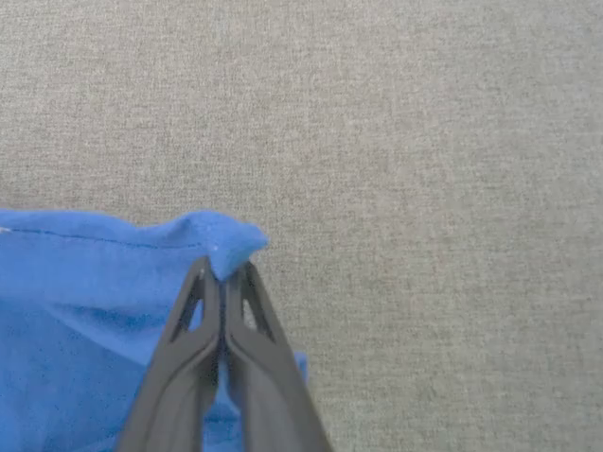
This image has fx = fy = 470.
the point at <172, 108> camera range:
20.5 centimeters
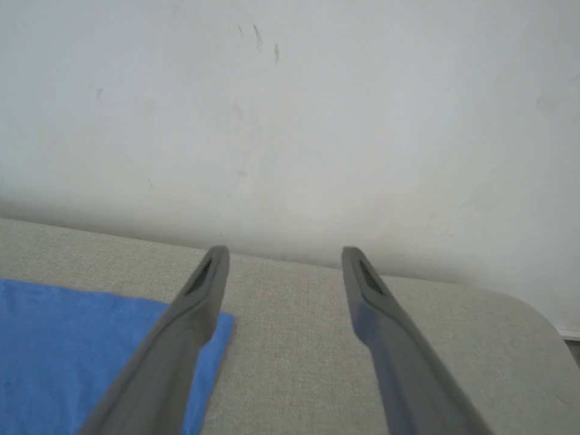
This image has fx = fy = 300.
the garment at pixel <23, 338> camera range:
25.1 centimeters
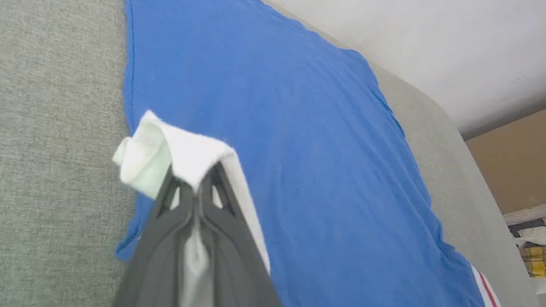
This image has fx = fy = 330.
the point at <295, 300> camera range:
21.2 centimeters
